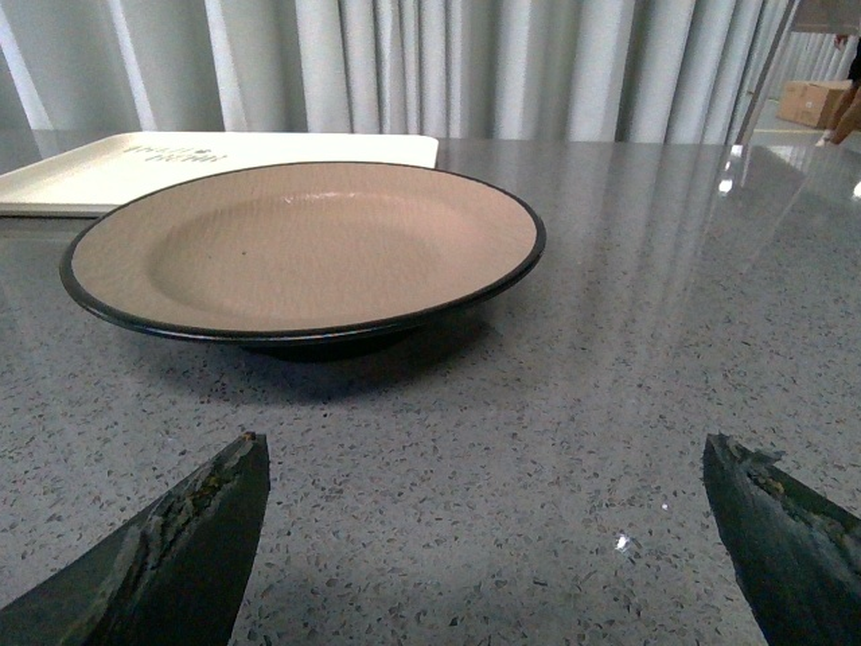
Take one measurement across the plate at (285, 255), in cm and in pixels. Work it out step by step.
True size ≈ 21.0 cm
Edge pixels: (60, 271), (543, 236)
Size in the image = √((543 - 60)² + (271 - 236)²) = 484 px
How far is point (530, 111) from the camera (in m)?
0.69
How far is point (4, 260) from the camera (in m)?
0.35
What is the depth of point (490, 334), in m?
0.27
